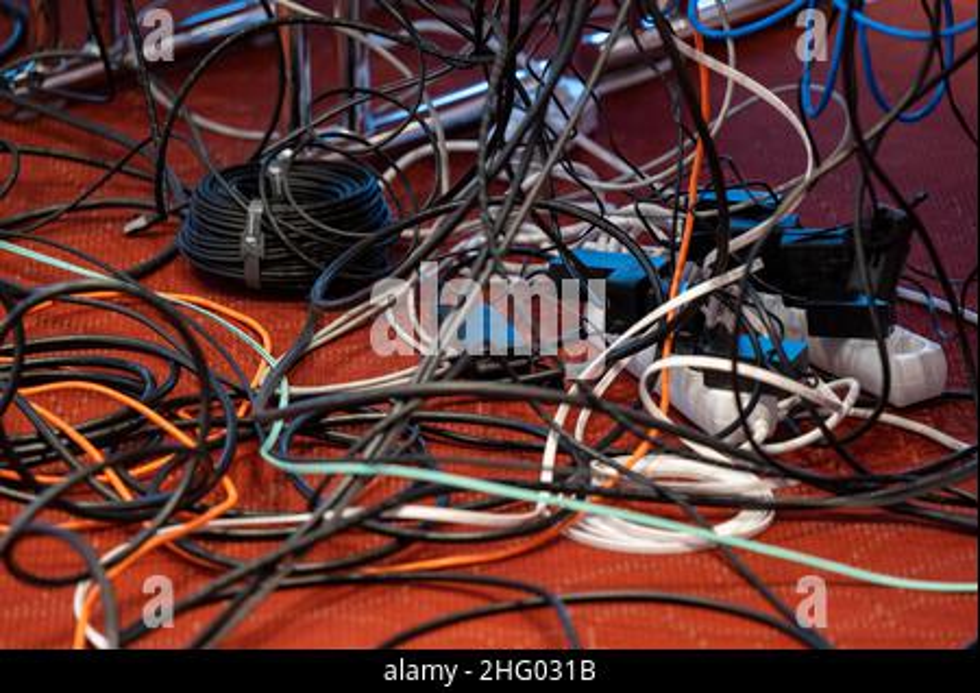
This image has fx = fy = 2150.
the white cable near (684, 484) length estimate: 0.20 meters
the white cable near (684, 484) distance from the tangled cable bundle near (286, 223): 0.67 meters
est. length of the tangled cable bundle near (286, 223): 0.25 meters
